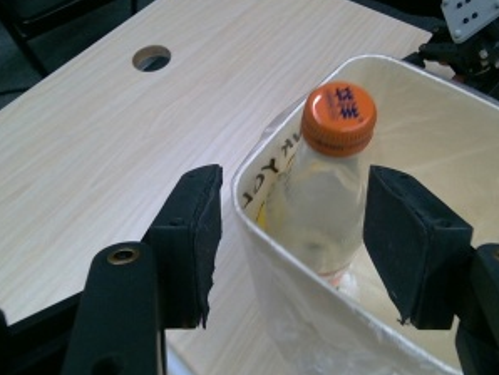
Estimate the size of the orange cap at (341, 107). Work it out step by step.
Real size ≈ 2.9 cm
Endpoints: (330, 154), (348, 82)
Size in pixels = √((348 - 330)² + (154 - 82)²) = 74 px
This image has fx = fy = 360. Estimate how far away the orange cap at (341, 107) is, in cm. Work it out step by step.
Distance from the camera = focal length × real size / size in pixels = 360 × 2.9 / 74 = 14.1 cm
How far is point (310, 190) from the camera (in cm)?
16.6
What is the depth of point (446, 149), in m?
0.263
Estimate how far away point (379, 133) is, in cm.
29.2
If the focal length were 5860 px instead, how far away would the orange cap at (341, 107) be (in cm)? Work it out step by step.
Distance from the camera = focal length × real size / size in pixels = 5860 × 2.9 / 74 = 229.6 cm
